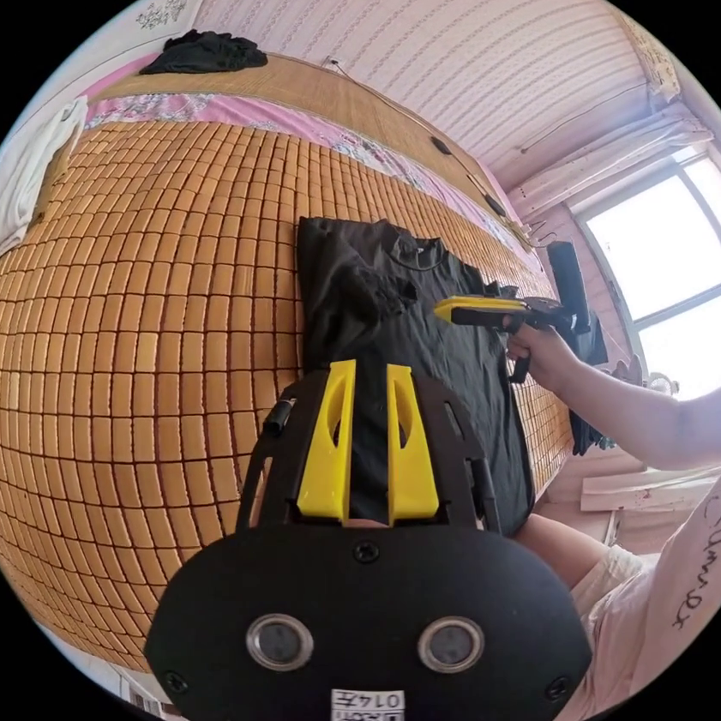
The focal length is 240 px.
Taking depth into account, the point at (501, 263) and the point at (525, 390) are 482 millimeters apart.
Depth-wise, of the point at (229, 529) and the point at (536, 463), the nearer is the point at (229, 529).
The depth of the point at (525, 390) minus the depth of the point at (408, 258) comes out to 140 millimeters.
The distance between the lens and the point at (351, 155) is 474 millimeters.
The point at (501, 263) appears at a camera distance of 752 millimeters.
Relative to the camera, the point at (290, 411) sits at a depth of 91 millimeters.
